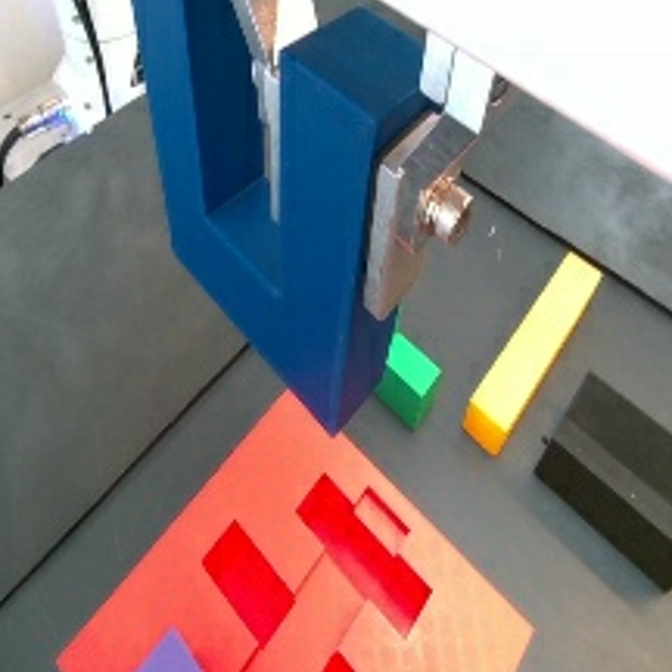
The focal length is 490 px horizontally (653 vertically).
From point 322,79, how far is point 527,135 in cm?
56.9

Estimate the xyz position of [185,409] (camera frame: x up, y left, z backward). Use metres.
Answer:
(-0.054, 0.149, -0.472)

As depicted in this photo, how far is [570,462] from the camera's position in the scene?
41.4 centimetres

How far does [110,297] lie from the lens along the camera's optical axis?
0.42m

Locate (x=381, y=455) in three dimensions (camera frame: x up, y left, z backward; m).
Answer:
(-0.084, -0.042, -0.456)

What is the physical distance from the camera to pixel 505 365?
46.5cm

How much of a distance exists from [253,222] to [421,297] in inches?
15.10

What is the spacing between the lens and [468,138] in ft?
0.37

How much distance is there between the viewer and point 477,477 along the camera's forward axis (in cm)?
45.0

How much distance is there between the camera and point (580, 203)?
0.59m

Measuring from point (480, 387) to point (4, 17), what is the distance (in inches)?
28.54

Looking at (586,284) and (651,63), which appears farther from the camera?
(586,284)

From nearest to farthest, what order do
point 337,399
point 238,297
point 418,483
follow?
point 337,399 → point 238,297 → point 418,483

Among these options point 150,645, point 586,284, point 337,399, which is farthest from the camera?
point 586,284

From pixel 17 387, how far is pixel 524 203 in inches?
22.23

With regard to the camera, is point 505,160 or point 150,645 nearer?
point 150,645

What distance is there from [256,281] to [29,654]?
1.119 feet

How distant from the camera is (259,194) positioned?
0.657 ft

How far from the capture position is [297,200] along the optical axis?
0.14m

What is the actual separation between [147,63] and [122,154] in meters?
0.30

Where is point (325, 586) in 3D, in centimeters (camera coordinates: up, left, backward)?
(-13.7, 0.8, -35.4)

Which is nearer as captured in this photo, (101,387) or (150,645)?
(150,645)

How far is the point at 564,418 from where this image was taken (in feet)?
1.56
